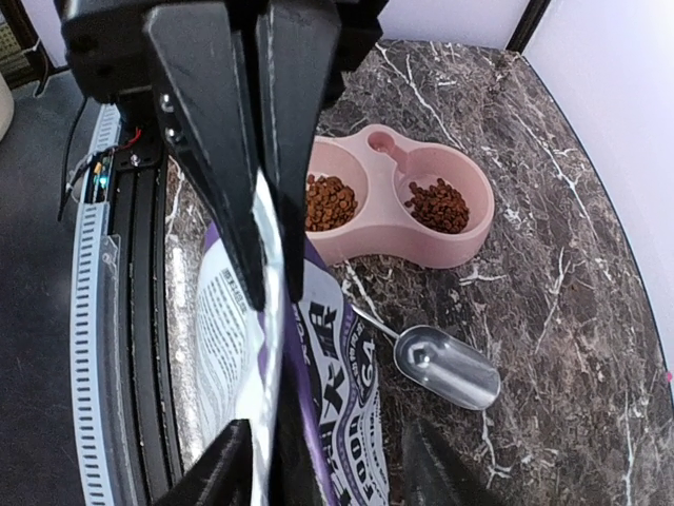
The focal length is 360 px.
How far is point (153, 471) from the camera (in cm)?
30.1
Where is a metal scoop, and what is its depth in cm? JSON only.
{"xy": [448, 366], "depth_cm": 32.3}
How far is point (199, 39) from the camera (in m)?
0.07
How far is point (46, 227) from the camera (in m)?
0.39
